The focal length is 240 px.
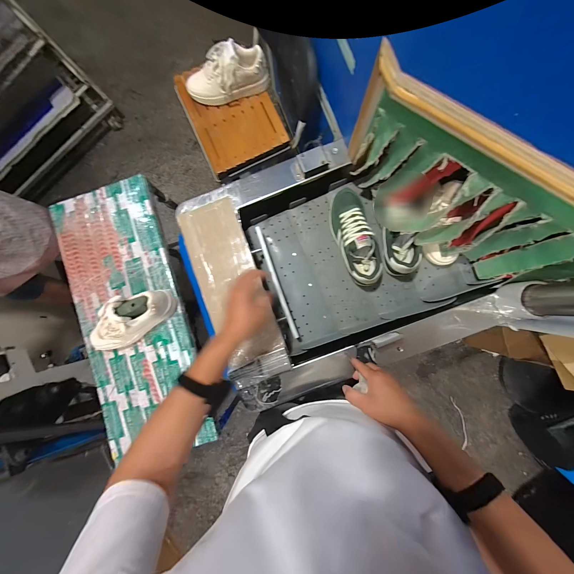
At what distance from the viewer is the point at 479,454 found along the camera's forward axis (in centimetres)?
127.2

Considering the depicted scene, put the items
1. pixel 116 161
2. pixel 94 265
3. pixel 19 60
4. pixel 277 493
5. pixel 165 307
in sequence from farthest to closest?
pixel 116 161
pixel 19 60
pixel 94 265
pixel 165 307
pixel 277 493

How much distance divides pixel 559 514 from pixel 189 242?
6.578 ft

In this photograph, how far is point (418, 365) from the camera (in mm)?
1325

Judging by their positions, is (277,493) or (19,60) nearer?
(277,493)

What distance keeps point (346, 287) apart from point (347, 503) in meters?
0.481

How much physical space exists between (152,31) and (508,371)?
9.695 ft

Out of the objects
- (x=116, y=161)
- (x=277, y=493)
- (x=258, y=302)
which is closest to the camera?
(x=277, y=493)

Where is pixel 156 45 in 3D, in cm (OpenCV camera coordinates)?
(-83.2, -154.4, 155.9)

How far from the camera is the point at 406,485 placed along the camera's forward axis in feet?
1.088

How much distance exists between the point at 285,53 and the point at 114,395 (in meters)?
1.130

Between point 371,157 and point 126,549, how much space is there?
0.735 meters

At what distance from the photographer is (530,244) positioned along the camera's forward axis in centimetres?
49.1

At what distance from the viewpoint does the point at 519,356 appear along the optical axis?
1.004 metres

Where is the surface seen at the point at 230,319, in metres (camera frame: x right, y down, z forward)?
(-0.108, 0.062, 0.469)

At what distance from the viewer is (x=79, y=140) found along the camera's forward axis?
135.3 cm

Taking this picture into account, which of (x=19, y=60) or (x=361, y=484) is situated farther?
(x=19, y=60)

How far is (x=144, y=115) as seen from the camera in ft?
4.784

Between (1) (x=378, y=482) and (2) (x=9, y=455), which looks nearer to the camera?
(1) (x=378, y=482)

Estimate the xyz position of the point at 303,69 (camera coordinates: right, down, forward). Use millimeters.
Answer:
(46, -591, 663)

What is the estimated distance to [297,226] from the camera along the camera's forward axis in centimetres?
70.3

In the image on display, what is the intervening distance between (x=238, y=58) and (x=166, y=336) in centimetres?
84.6

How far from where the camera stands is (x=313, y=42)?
1.933 feet
